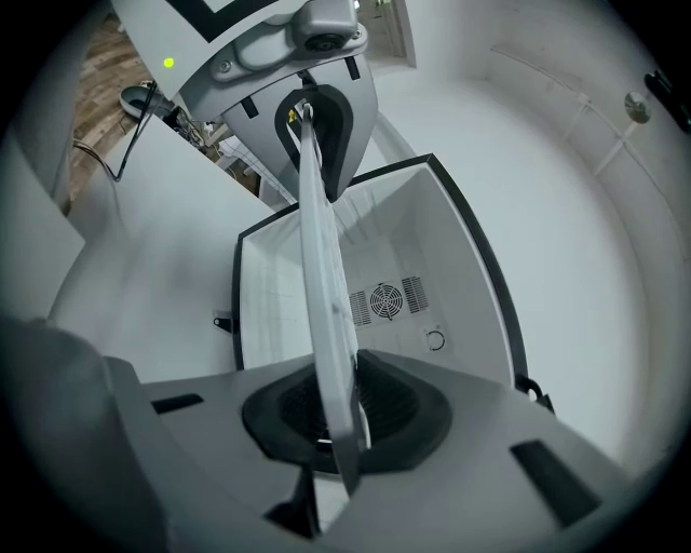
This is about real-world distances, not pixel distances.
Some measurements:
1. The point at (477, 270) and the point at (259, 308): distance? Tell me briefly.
Straight line: 16 in.
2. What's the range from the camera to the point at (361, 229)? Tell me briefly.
The camera is 16 in from the point at (361, 229).
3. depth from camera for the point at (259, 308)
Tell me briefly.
The point at (259, 308) sits about 14 in away.
